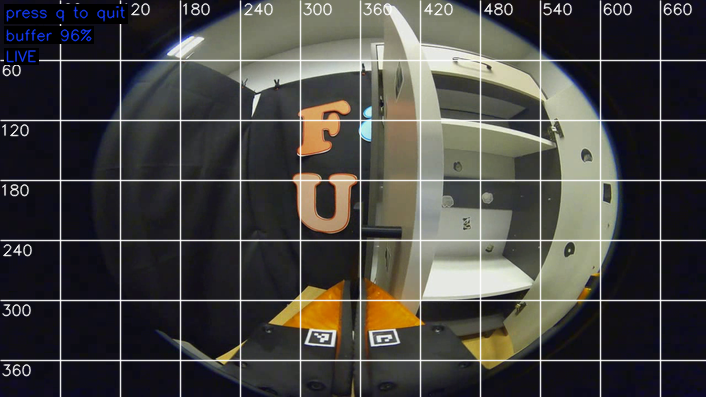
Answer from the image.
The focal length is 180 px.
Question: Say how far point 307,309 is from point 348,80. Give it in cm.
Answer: That's roughly 80.9 cm.

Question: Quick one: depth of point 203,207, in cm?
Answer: Estimated at 60.3 cm.

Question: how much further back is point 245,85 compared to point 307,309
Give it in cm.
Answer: By about 65.7 cm.

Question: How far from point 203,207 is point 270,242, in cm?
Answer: 39.1 cm

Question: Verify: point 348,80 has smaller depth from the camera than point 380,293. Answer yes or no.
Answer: no

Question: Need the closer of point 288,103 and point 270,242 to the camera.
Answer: That's point 288,103.

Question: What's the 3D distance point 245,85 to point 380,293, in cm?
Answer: My estimate is 129.8 cm.

